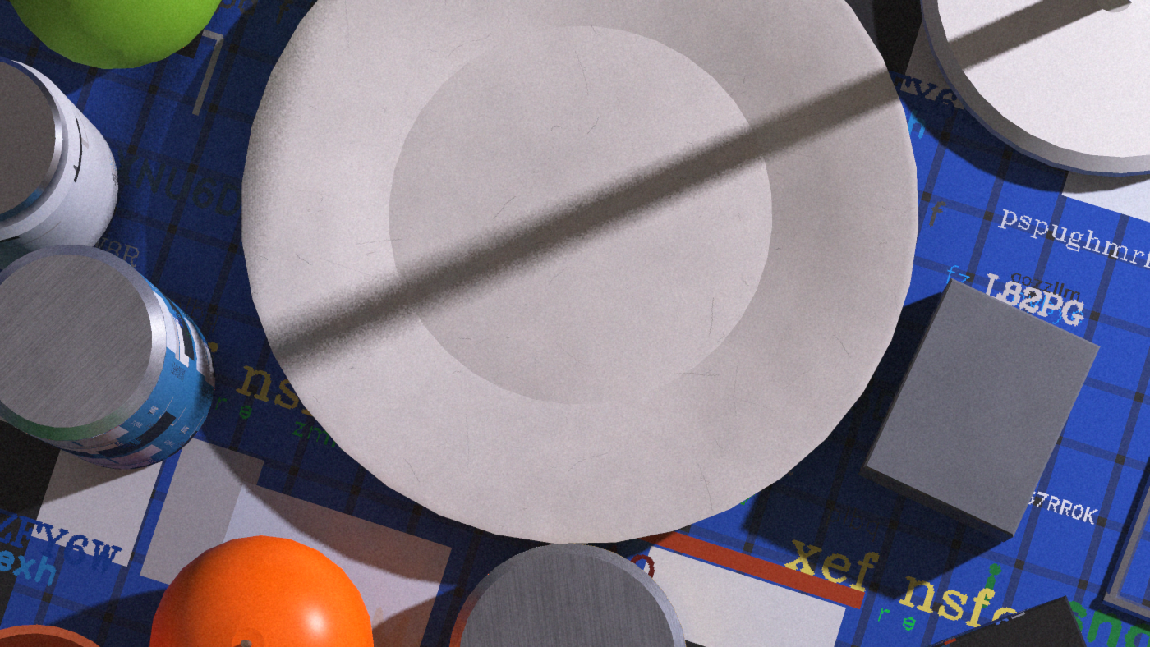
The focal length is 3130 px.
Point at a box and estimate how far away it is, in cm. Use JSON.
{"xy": [979, 410], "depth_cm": 111.3}
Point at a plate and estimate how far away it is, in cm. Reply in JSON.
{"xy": [579, 247], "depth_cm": 115.5}
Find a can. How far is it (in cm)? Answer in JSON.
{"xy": [99, 359], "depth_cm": 103.5}
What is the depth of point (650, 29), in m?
1.16
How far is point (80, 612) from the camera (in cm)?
114.7
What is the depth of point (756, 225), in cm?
115.4
